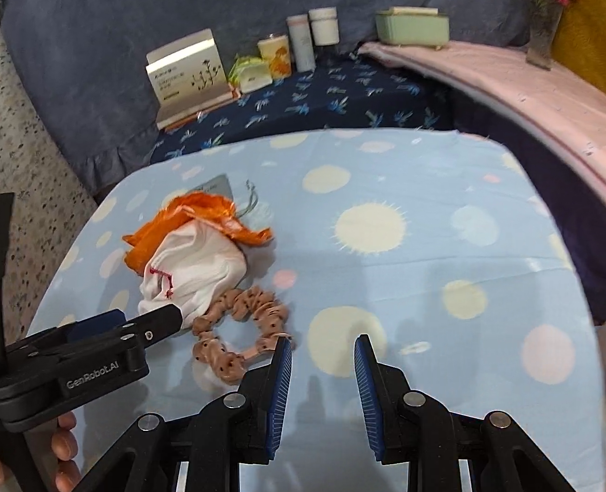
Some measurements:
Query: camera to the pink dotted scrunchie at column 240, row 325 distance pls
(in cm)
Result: ~20.0 cm
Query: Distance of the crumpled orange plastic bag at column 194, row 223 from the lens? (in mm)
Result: ~194 mm
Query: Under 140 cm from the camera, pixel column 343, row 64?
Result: Yep
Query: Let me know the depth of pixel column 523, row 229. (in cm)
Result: ~20.4 cm
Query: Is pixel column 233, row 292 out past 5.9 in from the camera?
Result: Yep
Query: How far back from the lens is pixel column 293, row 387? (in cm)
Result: ~16.4 cm
